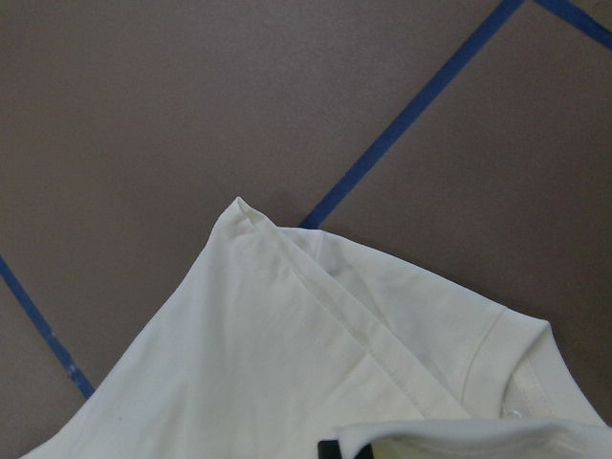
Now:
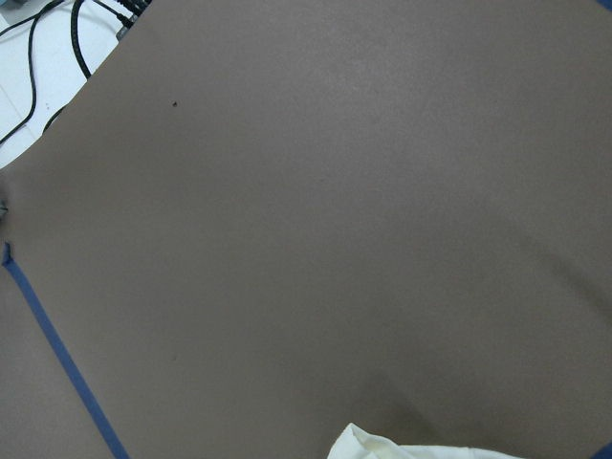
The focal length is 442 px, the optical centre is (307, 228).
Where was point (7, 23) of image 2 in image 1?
out of view
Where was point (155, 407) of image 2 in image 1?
[32, 229]
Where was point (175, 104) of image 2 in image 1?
out of view
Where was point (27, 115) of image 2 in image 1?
out of view
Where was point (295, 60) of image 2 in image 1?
out of view
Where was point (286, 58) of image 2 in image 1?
out of view
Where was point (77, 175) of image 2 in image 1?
out of view
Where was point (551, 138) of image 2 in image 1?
out of view
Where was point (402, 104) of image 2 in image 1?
out of view
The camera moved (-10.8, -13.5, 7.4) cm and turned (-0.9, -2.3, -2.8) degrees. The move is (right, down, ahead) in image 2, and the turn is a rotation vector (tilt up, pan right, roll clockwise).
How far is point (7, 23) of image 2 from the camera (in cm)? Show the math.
In image 1: out of view, so can't triangulate
Depth by eye ≈ 54.6 cm
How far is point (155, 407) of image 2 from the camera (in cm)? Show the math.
In image 1: (32, 229)
Lens distortion: small
Without the rotation = (32, 229) rotated by (0.9, 2.3, 2.8) degrees = (56, 209)
Parallax in y = 209 - 407 = -198 px
Pixels from centre = 209 - 228 = -19 px
Depth = (focal length * move down - pixels from centre * move ahead) / parallax = (442 * (-13.5) - (-19) * 7.4) / (-198) = (-5967 - (-140.6)) / (-198) = -5826.4 / (-198) = 29.4 cm
